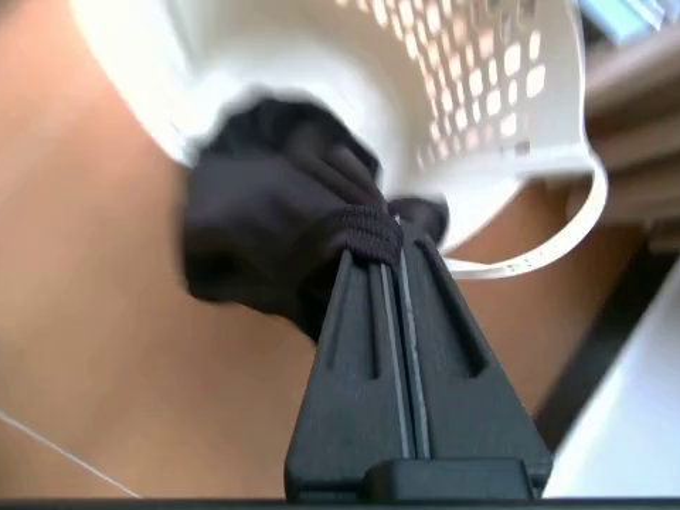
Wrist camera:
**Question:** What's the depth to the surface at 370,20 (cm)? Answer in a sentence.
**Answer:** In this image, the depth of the surface at 370,20 is roughly 61.9 centimeters.

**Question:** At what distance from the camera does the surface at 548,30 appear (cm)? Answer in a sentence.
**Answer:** The camera sees the surface at 548,30 at a depth of 41.8 centimeters.

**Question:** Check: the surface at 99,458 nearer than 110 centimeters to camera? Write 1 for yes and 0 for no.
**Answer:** 1

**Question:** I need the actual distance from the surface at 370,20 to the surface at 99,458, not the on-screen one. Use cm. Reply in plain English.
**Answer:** Straight-line distance, the surface at 370,20 to the surface at 99,458: 68.1 centimeters.

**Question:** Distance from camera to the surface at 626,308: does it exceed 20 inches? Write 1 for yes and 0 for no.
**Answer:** 1

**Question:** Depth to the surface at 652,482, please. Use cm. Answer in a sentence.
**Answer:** The z-distance from the camera to the surface at 652,482 is 53.2 centimeters.

